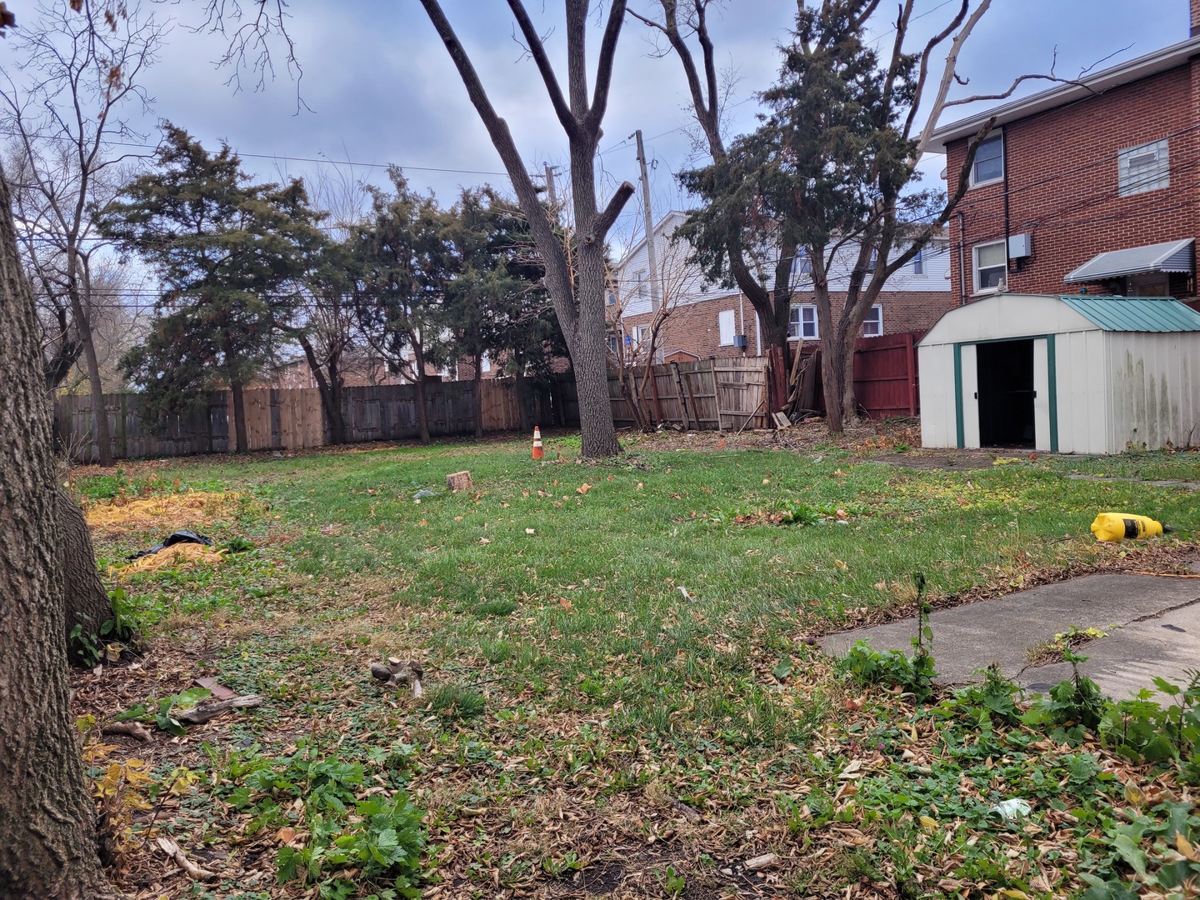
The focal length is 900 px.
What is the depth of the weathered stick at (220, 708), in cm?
334.8
